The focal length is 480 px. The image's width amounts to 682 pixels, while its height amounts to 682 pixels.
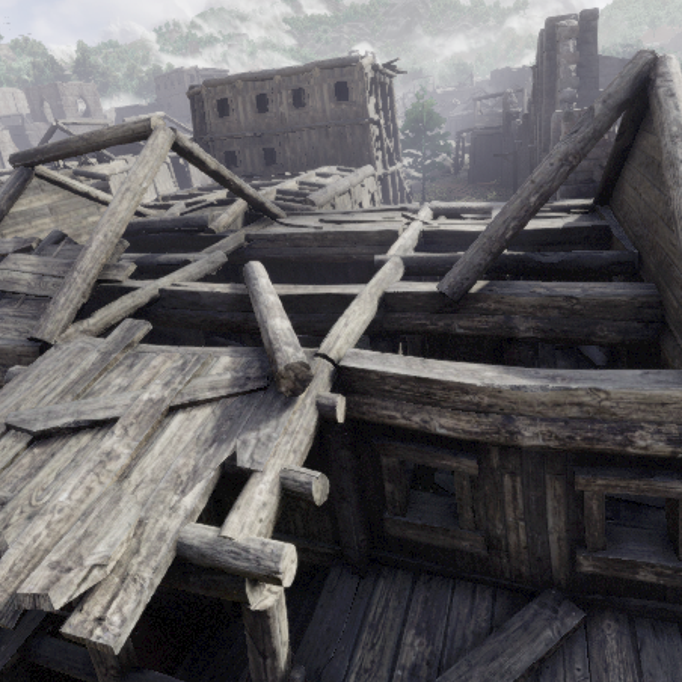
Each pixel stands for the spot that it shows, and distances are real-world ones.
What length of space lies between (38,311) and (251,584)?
645 centimetres

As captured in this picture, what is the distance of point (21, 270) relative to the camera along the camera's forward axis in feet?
30.0

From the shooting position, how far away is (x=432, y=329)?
26.5 ft

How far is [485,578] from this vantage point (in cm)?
665

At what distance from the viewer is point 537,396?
17.5ft

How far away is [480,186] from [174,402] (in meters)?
45.5

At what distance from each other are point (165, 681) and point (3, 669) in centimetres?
219

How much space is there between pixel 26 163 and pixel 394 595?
42.2 feet

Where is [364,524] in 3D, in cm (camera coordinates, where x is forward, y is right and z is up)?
(696, 33, -249)

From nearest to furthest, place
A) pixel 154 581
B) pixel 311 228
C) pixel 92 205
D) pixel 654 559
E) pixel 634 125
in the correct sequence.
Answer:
pixel 154 581, pixel 654 559, pixel 634 125, pixel 311 228, pixel 92 205

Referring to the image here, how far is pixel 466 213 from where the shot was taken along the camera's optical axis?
12.9 m

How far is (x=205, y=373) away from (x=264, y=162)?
22263 mm

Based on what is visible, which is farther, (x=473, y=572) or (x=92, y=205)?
(x=92, y=205)

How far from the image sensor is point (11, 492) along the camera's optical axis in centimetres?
541

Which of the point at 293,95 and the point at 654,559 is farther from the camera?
the point at 293,95

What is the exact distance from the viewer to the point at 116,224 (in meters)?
8.86

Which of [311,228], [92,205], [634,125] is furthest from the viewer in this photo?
[92,205]

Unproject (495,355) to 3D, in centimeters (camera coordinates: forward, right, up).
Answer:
(958, 307, -24)

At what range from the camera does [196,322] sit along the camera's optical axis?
9600 mm

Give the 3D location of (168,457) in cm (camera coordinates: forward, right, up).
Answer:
(535, -184, -121)

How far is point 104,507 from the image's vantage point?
15.8 feet

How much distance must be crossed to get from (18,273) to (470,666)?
9.52 m

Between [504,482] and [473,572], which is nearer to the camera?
[504,482]
